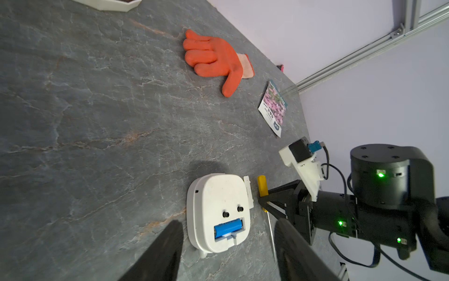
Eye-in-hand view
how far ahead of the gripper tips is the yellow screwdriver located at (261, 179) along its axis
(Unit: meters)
Close to 0.194 meters.
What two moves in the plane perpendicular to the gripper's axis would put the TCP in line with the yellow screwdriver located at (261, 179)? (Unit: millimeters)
It's 72 millimeters to the right and 129 millimeters down in the gripper's frame.
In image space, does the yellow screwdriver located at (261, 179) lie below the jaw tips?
No.
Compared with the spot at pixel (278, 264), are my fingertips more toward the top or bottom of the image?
The fingertips are closer to the top edge than the spot at pixel (278, 264).
